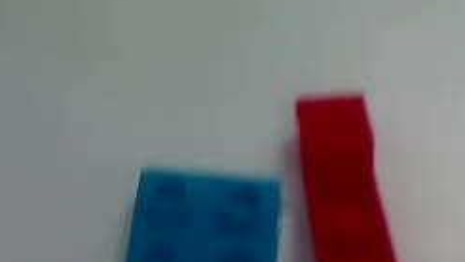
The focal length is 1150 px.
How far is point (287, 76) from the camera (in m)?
0.28
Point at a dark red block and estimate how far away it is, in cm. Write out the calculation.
Location: (350, 238)
Endpoints: (308, 209), (379, 197)
Apparent size = √((379 − 308)² + (209 − 197)²) = 72 px
Actual size ≈ 1.5 cm
Depth = focal length × actual size ÷ apparent size = 1150 × 1.5 ÷ 72 = 24.0 cm
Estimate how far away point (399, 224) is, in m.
0.25
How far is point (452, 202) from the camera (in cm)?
25.2
